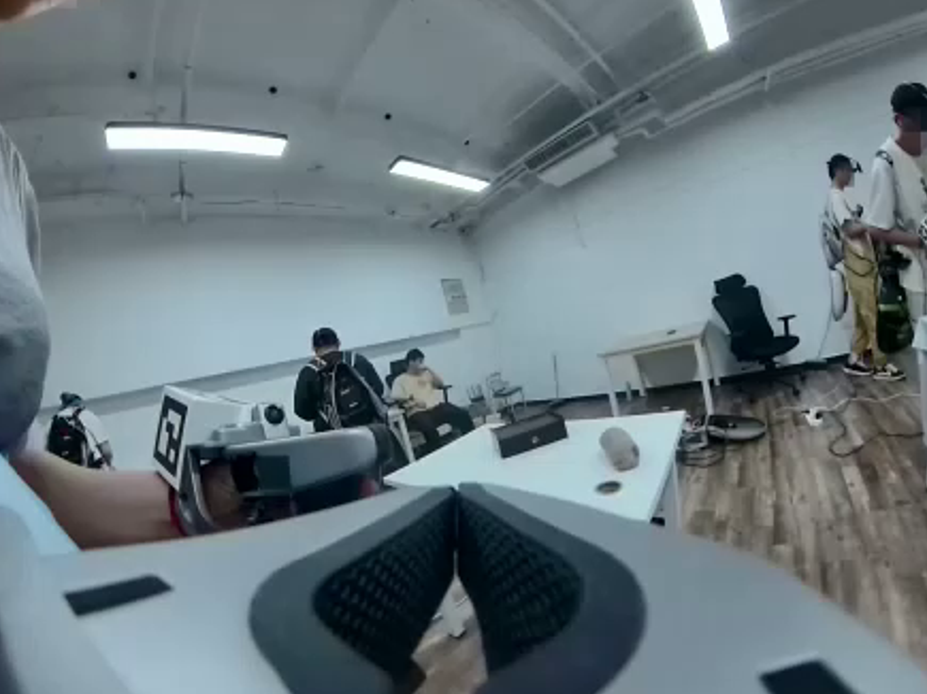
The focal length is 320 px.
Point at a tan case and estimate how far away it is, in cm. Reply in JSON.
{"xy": [616, 445], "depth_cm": 73.5}
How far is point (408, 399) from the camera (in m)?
3.480
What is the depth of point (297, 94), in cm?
220.0
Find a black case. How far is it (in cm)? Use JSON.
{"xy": [529, 433], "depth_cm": 103.9}
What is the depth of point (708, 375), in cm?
309.2
